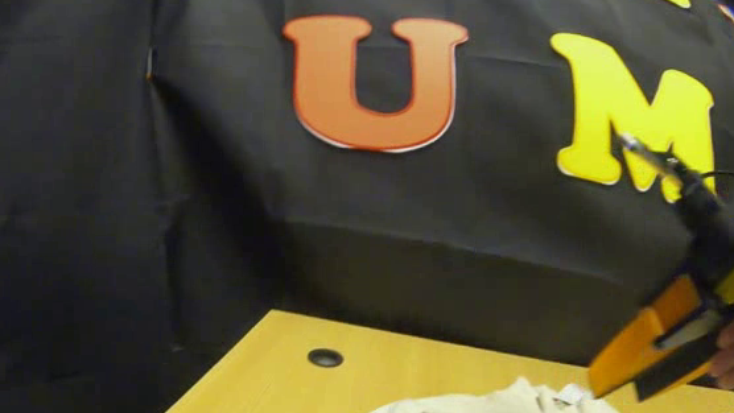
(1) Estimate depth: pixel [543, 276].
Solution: Approximately 26.4 inches.
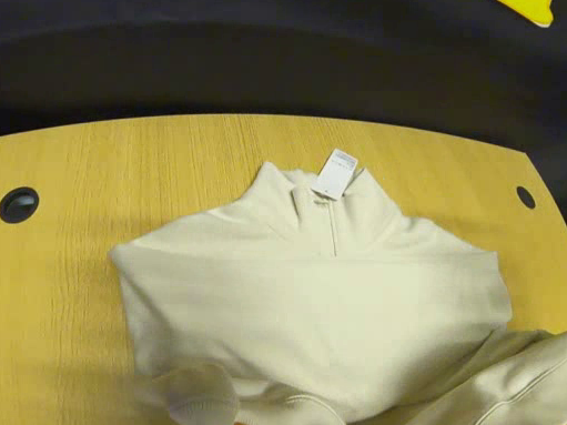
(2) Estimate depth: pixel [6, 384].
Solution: Approximately 8.4 inches.
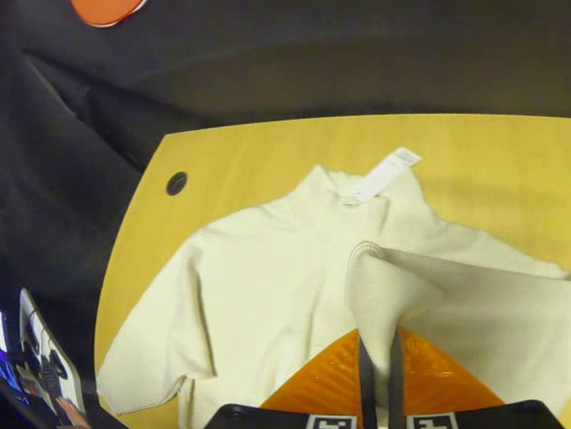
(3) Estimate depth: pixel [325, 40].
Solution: Approximately 13.6 inches.
